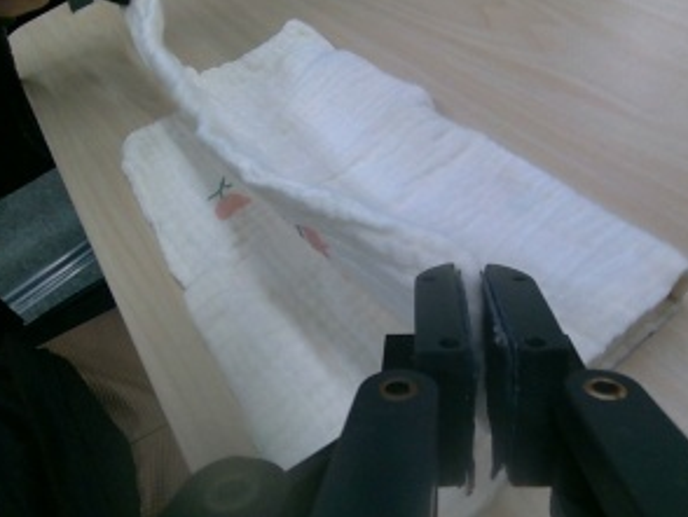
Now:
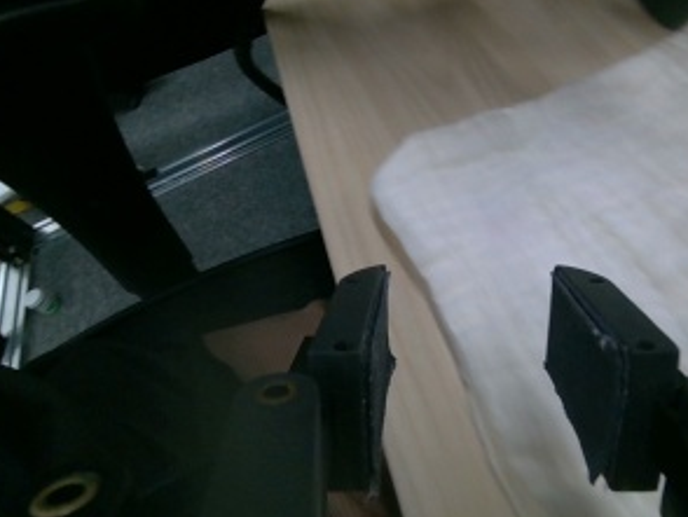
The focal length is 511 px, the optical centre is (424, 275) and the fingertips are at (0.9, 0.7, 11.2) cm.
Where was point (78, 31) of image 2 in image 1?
out of view
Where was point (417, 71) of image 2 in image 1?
[134, 95]
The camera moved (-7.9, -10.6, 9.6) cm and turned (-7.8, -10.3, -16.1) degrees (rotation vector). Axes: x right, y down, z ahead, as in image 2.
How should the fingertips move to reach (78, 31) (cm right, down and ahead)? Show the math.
In image 1: out of view, so can't triangulate
Depth ≈ 25.1 cm
Right of the camera ≈ -17.2 cm
Down from the camera ≈ -12.1 cm
Offset = (right, down, depth) - fingertips = (-17.2, -12.1, 25.1) - (0.9, 0.7, 11.2) = (-18.1, -12.8, 13.9) cm
Would the fingertips close on that exact spot? no
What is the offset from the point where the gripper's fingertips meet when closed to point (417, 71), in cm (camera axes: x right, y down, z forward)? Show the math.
In image 1: (134, 95)
Lens distortion: small
Without the rotation = (134, 95) rotated by (7.8, 10.3, 16.1) degrees = (298, -32)
Shift in x = 298 - 417 = -119 px
Pixels from centre = 298 - 424 = -126 px
Depth = (focal length * move right - pixels from centre * move ahead) / shift = (511 * (-7.9) - (-126) * 9.6) / (-119) = (-4036.9 - (-1209.6)) / (-119) = -2827.3 / (-119) = 23.8 cm
Right of the camera = (x - centre x) * depth / focal length = (417 - 424) * 23.8 / 511 = -0.3 cm
Down from the camera = (y - centre y) * depth / focal length = (71 - 275) * 23.8 / 511 = -9.5 cm
Offset = (right, down, depth) - fingertips = (-0.3, -9.5, 23.8) - (0.9, 0.7, 11.2) = (-1.2, -10.2, 12.6) cm
Would the fingertips close on that exact spot? no
